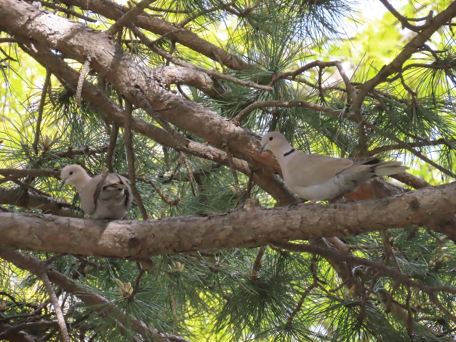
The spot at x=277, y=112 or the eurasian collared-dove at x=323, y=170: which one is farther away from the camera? the spot at x=277, y=112
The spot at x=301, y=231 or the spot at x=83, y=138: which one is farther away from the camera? the spot at x=83, y=138
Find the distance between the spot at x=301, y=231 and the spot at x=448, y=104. 0.4 m
